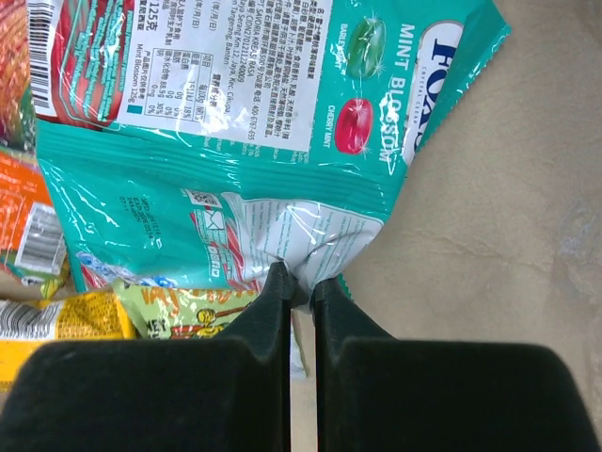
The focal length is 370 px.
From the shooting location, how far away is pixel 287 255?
0.13m

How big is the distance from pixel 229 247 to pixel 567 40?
0.473ft

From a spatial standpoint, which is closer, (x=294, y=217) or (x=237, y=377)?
(x=237, y=377)

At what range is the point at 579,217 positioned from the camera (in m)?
0.15

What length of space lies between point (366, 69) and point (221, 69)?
45mm

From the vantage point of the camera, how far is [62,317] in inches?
7.05

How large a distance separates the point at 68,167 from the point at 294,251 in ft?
0.29

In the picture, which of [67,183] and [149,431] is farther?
[67,183]

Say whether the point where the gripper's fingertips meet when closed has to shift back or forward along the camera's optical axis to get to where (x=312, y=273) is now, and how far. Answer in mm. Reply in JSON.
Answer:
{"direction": "back", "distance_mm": 22}

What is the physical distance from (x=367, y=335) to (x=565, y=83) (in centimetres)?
12.5

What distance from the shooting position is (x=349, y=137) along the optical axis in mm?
119

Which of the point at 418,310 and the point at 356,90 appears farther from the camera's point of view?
the point at 418,310

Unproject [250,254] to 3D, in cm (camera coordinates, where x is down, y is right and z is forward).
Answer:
(0.9, -2.1, 13.9)

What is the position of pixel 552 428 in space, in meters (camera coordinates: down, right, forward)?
(0.016, 0.020, 0.030)

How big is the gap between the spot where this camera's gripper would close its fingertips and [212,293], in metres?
0.04

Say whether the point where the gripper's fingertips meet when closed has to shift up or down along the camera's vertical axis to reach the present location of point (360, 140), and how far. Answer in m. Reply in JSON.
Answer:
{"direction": "up", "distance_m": 0.045}

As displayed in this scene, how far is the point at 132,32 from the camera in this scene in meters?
0.11

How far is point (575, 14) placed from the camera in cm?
12.8

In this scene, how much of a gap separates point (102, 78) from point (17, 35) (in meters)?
0.05

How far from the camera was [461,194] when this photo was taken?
0.15m

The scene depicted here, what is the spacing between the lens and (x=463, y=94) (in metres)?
0.14

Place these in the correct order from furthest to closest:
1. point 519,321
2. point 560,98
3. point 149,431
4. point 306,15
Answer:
point 519,321
point 560,98
point 306,15
point 149,431

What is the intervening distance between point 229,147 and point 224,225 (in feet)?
0.10

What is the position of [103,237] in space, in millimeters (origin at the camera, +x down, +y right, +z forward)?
(3, -80, 145)

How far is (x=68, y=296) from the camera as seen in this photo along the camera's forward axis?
193mm

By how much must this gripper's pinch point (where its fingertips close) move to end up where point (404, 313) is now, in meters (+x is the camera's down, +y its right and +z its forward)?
(0.022, 0.046, 0.022)

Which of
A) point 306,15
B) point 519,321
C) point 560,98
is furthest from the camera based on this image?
point 519,321
